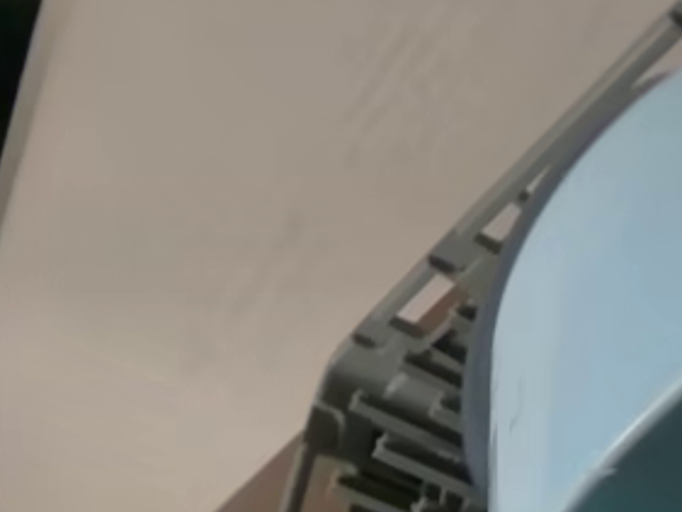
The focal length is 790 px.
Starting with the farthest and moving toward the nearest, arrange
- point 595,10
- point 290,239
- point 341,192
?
point 290,239, point 341,192, point 595,10

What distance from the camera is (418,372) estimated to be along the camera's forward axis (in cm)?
51.2

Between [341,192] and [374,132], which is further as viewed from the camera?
[341,192]

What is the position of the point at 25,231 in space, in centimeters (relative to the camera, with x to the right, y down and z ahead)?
(-28.0, -2.0, 77.7)

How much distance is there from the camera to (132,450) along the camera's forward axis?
3.388 feet

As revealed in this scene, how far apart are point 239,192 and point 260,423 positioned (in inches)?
13.61

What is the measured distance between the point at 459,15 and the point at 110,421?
0.69 meters

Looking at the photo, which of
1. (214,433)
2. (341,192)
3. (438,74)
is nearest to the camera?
(438,74)

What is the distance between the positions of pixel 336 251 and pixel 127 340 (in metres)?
0.29

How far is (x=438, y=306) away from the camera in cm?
46.7

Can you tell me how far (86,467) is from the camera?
3.598ft

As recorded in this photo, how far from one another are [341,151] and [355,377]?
17.8 cm

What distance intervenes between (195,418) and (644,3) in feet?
2.24

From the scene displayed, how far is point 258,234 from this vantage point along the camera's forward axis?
2.277 feet

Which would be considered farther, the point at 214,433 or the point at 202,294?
the point at 214,433

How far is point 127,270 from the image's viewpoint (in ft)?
2.55

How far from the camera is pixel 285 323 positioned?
2.536 ft

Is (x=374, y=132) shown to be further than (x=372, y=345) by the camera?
Yes

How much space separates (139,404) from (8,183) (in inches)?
12.53

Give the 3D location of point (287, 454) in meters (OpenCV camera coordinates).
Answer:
(-0.057, 0.226, 0.906)

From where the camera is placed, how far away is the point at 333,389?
1.710ft

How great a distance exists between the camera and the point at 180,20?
569 mm

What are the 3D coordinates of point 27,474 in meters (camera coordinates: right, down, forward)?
(-0.424, 0.304, 1.158)
